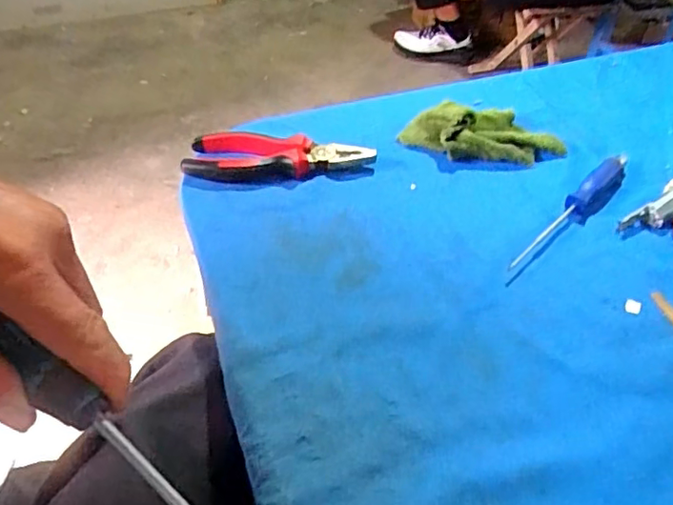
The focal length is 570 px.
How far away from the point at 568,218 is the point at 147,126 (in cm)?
147.4

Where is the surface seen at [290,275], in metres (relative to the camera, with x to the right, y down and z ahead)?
(-0.033, 0.017, 0.418)

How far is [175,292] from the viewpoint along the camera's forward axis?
4.023 ft

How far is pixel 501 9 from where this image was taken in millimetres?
1744

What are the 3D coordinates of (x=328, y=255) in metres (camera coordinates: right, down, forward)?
(-0.006, 0.002, 0.430)

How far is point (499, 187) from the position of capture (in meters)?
0.489

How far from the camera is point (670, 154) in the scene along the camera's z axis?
526 mm

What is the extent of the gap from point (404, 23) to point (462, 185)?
181.7 centimetres

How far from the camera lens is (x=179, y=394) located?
1.266 ft

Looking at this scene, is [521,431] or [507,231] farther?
[507,231]

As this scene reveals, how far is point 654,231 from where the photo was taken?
0.449m

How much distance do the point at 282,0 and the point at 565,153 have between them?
2105 mm

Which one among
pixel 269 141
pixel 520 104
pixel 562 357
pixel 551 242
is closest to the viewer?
pixel 562 357

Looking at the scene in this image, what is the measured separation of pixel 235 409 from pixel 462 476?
0.135 m

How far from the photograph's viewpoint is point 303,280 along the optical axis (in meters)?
0.413

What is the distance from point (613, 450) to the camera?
324 millimetres

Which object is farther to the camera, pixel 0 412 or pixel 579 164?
pixel 579 164

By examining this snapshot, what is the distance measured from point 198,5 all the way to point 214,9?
6.6 centimetres

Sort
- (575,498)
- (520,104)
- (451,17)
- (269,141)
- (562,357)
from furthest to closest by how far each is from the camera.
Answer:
1. (451,17)
2. (520,104)
3. (269,141)
4. (562,357)
5. (575,498)

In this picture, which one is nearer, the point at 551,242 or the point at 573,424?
the point at 573,424

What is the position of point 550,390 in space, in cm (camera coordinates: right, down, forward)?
(13.2, 8.5, 35.0)

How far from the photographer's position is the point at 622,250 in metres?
0.439

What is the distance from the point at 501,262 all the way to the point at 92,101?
1.639 meters
